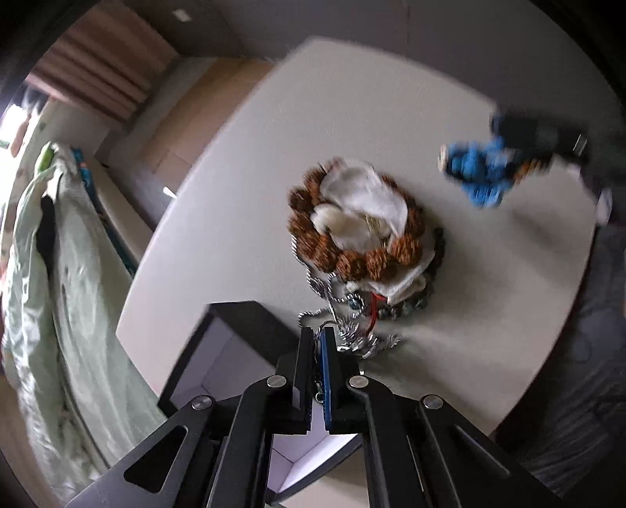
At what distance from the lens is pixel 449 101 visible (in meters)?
0.145

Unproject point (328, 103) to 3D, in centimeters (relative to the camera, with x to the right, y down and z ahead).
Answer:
(1.2, -14.7, 17.2)

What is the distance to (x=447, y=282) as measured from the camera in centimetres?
14.7

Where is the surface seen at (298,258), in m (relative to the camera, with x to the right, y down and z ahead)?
(-0.011, -0.009, 0.170)

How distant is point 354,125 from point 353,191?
74 millimetres

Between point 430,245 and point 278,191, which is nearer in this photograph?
point 430,245

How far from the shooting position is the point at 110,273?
0.315m

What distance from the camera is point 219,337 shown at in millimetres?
136

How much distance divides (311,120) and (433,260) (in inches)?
5.83

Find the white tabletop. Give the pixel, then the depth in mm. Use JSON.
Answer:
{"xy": [391, 98], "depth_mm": 159}

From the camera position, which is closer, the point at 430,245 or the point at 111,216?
the point at 430,245

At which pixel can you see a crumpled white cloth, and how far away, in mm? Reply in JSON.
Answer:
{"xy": [364, 195], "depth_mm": 138}

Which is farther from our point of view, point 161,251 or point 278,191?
point 161,251

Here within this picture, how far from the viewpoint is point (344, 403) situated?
72 millimetres

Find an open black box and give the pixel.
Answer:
(235,352)

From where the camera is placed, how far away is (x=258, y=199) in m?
0.182

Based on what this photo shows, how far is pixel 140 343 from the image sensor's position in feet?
0.678

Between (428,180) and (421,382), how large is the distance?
0.145m

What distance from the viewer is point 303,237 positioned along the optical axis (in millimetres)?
158

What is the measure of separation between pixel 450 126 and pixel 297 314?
194 millimetres
